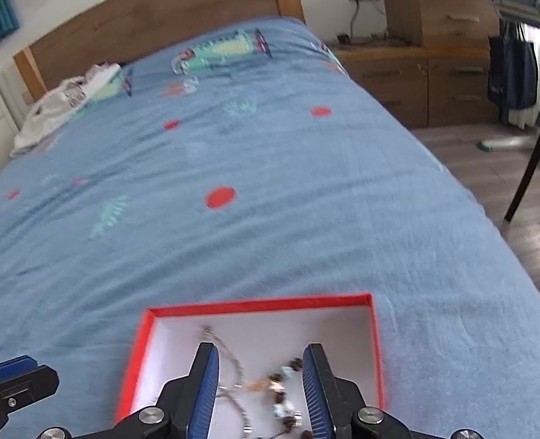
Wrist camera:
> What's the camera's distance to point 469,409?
The camera is 18.4cm from point 469,409.
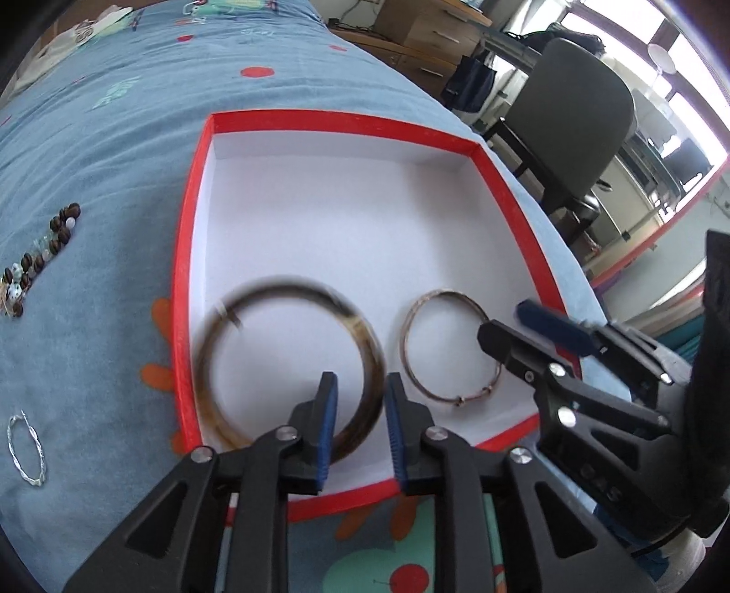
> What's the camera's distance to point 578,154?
The camera is 54.1cm from point 578,154.
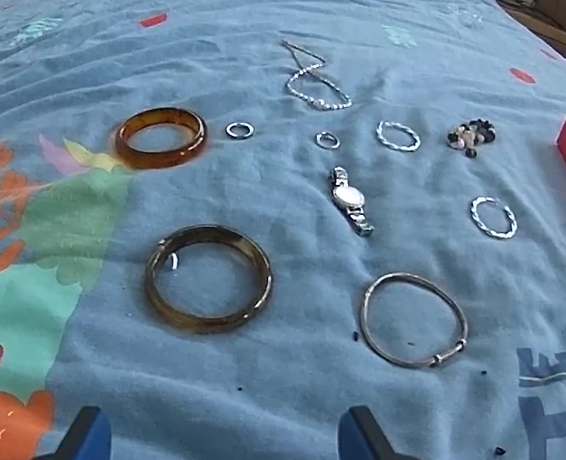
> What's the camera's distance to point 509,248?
The camera is 30.4cm from point 509,248.
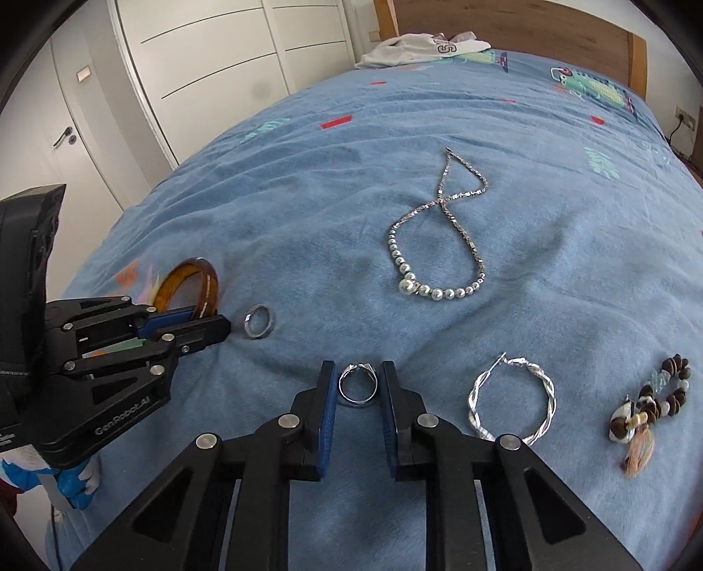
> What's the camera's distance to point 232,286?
The camera is 16.4cm from point 232,286.
